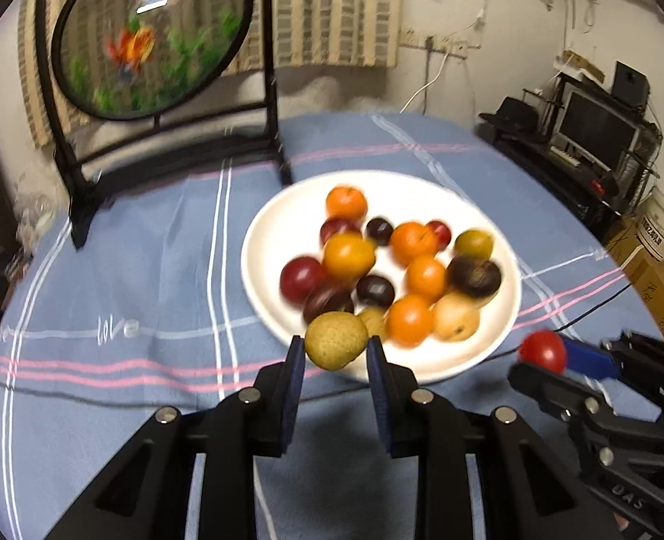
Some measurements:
Input: What's the distance to the white plate at (509, 296) from the camera position? Don't use digits.
Output: eight inches
Input: What's the camera depth reading for the surface at (125, 210)? Don't use digits.
Output: thirteen inches
Input: If you measured from the camera, would the yellow-green fruit at (335, 340) or the surface at (217, 217) be closer?
Output: the yellow-green fruit at (335, 340)
Input: Are the camera and the surface at (420, 187) separated by more than 30 inches? (Y/N)
Output: N
Input: Checking: how far is the white plate at (509, 296) from the yellow-green fruit at (335, 340)? Don't use digits.
Output: seven inches
Input: The surface at (235, 365) and the surface at (126, 238): which one is nearer to the camera?
Output: the surface at (235, 365)
Input: Depth of the surface at (567, 214) from the viewer? Don't use digits.
Output: thirteen inches
Input: the depth at the surface at (286, 274)? Don't use digits.
Output: eight inches
